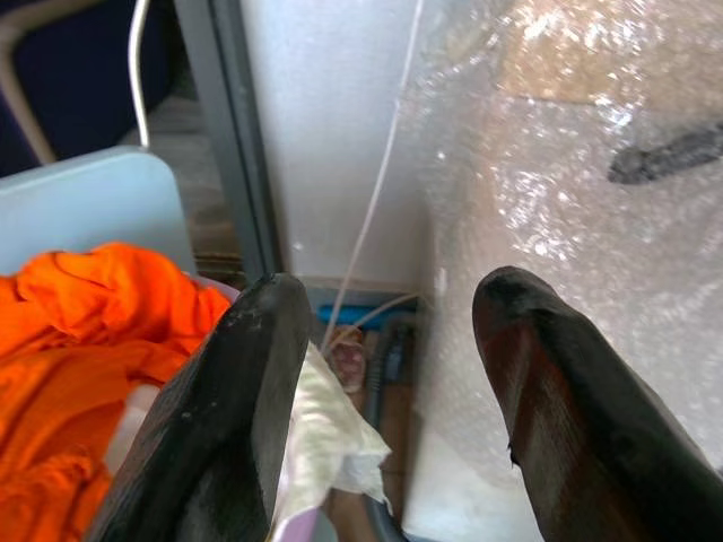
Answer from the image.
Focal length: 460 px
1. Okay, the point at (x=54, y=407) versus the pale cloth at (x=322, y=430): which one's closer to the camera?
The point at (x=54, y=407) is closest.
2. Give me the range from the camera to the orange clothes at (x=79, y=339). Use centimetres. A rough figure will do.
Looks like 31 cm.
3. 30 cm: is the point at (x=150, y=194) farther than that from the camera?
yes
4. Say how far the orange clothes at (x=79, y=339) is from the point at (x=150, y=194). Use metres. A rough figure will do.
~0.18 m
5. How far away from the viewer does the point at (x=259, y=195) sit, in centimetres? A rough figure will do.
Roughly 88 cm.
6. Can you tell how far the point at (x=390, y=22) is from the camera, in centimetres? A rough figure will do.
69 cm or so.
